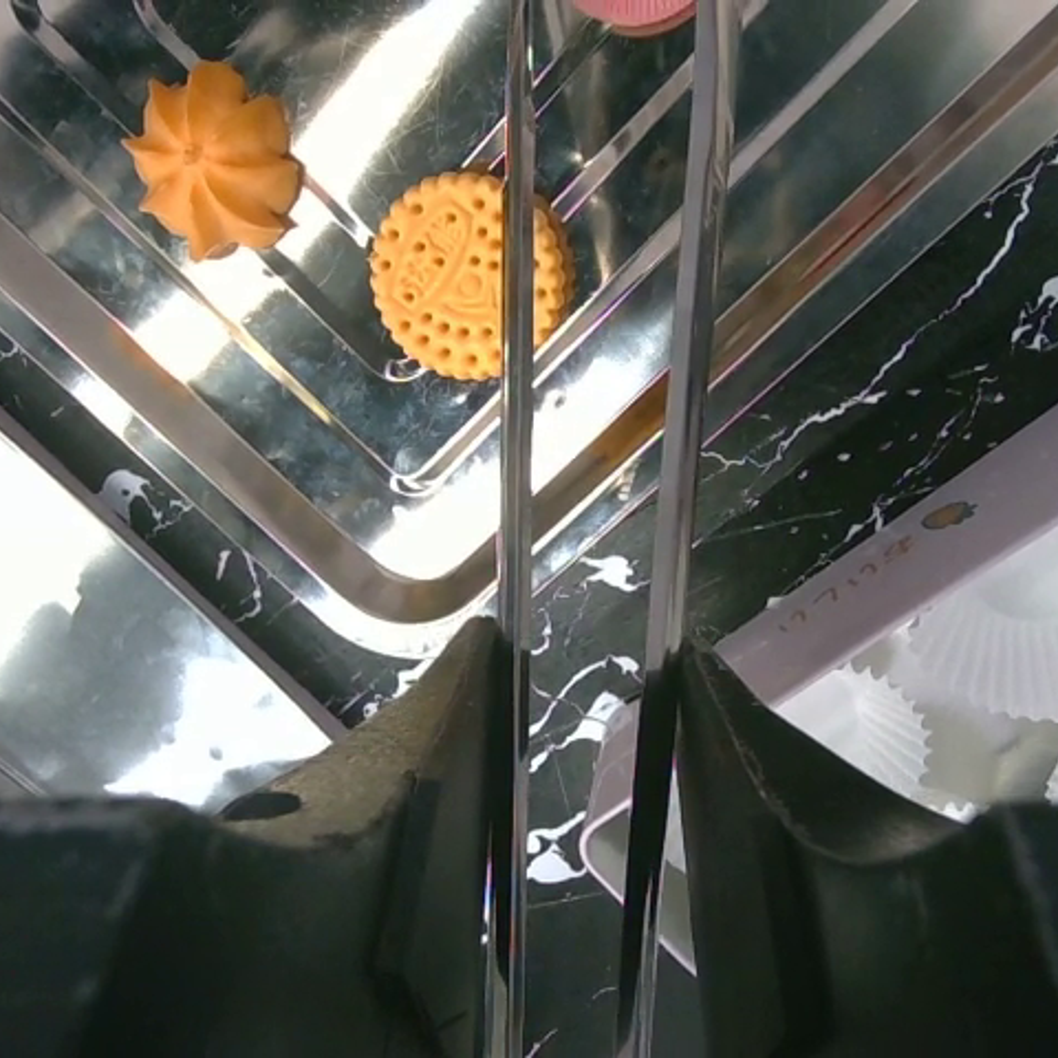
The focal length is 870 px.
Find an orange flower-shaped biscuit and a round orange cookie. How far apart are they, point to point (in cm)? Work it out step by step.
Orange flower-shaped biscuit: pixel (219, 170), depth ~ 20.4 cm
Round orange cookie: pixel (439, 287), depth ~ 20.8 cm
Offset in the image plane ~ 5.9 cm
Depth offset = 20.8 - 20.4 = 0.4 cm
Straight-line distance = sqrt(offset in the image plane**2 + depth offset**2) = sqrt(5.9**2 + 0.4**2) = 5.9 cm
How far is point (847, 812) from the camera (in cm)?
7.3
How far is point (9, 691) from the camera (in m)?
0.283
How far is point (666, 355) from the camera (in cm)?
22.0
